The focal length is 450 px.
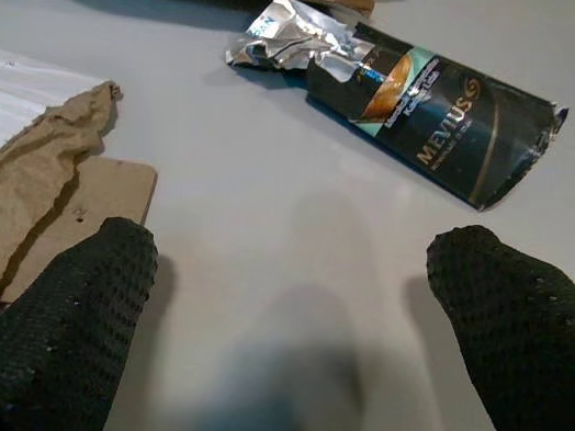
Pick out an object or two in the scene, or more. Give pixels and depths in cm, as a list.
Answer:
- torn brown cardboard sheet (34,186): 11.6 cm
- black cigarette pack (442,122): 15.7 cm

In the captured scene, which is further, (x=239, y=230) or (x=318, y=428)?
(x=239, y=230)

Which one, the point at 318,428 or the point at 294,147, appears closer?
the point at 318,428

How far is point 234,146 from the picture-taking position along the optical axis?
152mm

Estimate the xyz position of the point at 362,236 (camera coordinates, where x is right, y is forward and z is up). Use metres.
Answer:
(0.022, 0.136, -0.006)

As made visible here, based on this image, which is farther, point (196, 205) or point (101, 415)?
point (196, 205)

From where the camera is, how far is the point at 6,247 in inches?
4.09

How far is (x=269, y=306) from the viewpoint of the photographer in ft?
0.366

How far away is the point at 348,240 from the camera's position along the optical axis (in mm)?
134

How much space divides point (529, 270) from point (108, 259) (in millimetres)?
71

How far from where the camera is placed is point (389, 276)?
128 millimetres

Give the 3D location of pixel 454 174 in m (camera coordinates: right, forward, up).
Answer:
(0.058, 0.158, 0.014)

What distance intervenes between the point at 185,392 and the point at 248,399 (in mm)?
13

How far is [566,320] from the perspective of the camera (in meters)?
0.067

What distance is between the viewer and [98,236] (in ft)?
0.275

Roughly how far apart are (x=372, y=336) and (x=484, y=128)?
8.5cm

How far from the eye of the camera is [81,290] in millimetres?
66

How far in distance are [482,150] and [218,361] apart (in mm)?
112
